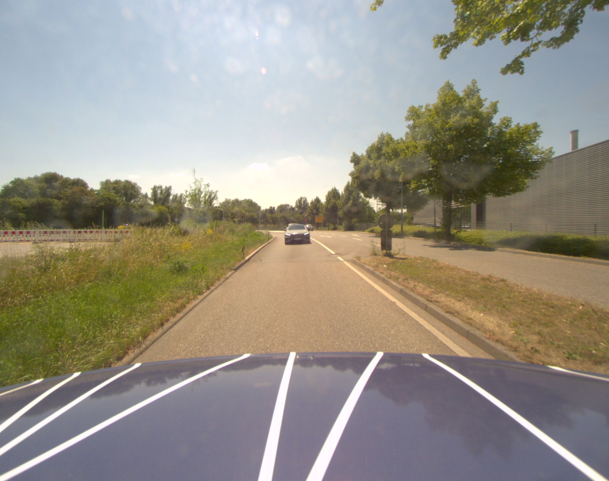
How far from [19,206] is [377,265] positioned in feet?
248

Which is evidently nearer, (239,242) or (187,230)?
(239,242)

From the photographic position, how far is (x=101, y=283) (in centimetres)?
539

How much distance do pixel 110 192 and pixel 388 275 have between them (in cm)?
7584

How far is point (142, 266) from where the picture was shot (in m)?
7.17

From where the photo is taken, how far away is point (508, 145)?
43.0 ft

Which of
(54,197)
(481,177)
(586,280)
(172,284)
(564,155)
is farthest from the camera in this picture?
(54,197)

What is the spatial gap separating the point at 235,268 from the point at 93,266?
12.8ft

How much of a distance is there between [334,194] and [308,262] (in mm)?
49879

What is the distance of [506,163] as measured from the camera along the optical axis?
12.8m

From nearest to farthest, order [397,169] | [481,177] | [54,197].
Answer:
1. [481,177]
2. [397,169]
3. [54,197]

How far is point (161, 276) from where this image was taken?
691cm

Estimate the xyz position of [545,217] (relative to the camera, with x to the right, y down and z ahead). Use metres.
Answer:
(24.61, -2.38, 27.56)

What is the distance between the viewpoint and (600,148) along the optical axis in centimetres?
2101

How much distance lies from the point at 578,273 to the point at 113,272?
476 inches

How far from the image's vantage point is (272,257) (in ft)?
40.7

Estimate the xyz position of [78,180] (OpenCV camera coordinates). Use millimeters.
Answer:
(-68875, -18283, 74337)

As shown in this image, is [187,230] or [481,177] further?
[187,230]

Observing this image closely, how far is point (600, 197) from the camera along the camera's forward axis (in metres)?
21.2

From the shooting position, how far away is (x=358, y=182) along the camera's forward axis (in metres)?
26.2

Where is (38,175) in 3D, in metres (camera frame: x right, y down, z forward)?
(-77.88, -18.96, 70.77)

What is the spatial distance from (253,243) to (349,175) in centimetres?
1511

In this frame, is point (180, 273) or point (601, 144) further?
point (601, 144)
